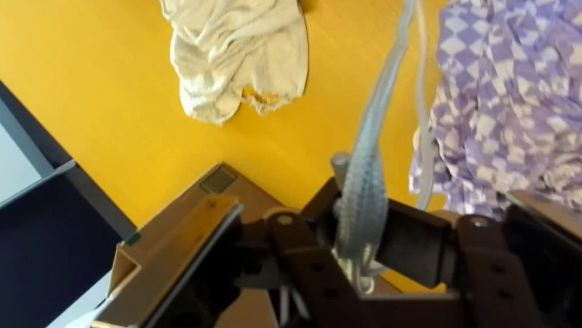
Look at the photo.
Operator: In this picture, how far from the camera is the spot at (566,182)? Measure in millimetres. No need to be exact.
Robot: It's about 375 millimeters away.
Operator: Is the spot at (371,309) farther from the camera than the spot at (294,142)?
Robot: No.
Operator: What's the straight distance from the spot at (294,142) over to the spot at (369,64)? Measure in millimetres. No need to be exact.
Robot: Around 189 millimeters, point to point.
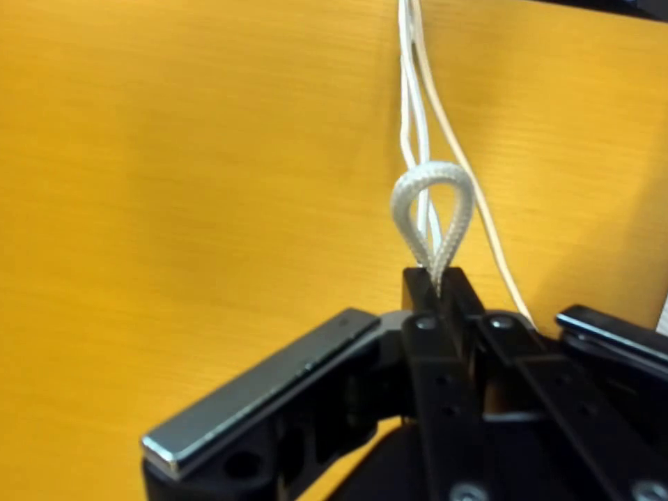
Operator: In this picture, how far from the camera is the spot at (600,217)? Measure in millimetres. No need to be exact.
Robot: It's about 367 millimeters away.
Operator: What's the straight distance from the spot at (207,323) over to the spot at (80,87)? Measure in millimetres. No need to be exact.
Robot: Around 199 millimeters, point to point.
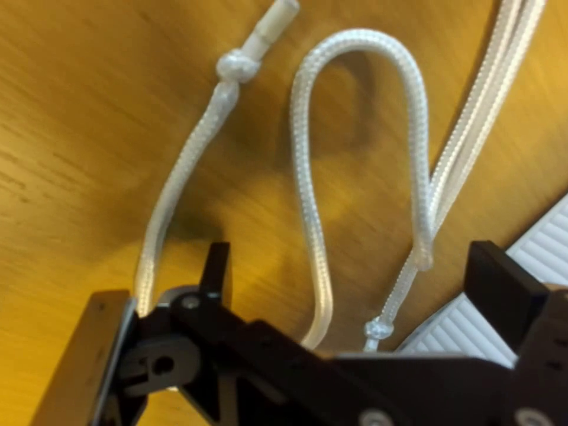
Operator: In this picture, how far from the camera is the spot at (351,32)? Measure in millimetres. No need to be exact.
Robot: It's about 134 millimeters away.
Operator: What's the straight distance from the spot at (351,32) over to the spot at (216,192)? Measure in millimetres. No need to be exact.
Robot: Around 66 millimeters, point to point.
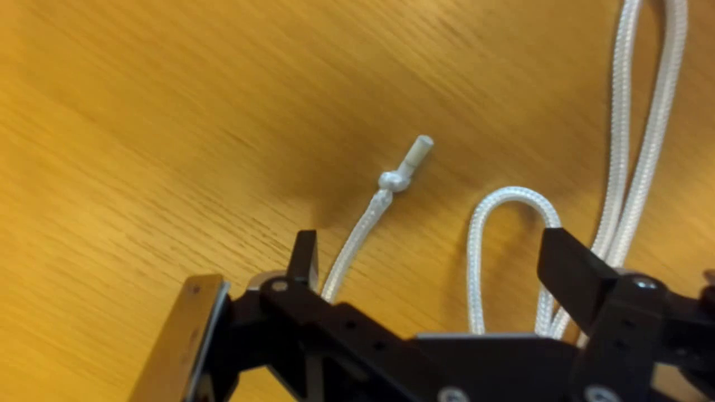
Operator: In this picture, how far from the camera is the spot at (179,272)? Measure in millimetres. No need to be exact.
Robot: It's about 184 millimeters away.
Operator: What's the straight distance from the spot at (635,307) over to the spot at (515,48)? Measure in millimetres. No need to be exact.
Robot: Around 111 millimeters, point to point.
